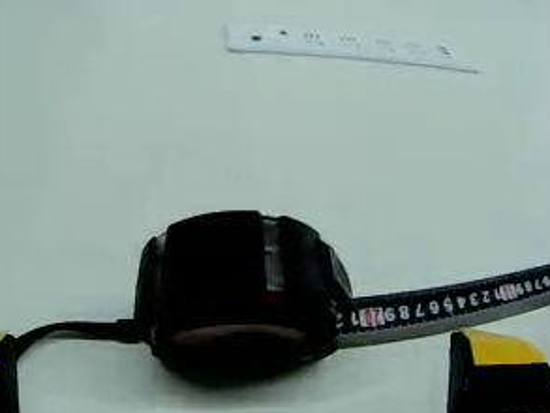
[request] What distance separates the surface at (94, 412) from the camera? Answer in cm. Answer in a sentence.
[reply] From where the picture was taken, the surface at (94, 412) is about 16.3 cm away.
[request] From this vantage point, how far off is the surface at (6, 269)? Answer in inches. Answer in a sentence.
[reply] In camera coordinates, the surface at (6, 269) has a depth of 7.7 in.
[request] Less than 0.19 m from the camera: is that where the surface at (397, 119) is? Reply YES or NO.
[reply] NO.
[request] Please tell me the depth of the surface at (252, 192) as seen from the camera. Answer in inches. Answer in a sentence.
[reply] Relative to the camera, the surface at (252, 192) sits at a depth of 10.2 in.
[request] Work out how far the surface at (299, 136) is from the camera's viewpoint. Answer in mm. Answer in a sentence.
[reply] Seen from the camera, the surface at (299, 136) lies at a depth of 300 mm.
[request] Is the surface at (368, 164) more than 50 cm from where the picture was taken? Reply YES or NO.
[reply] NO.
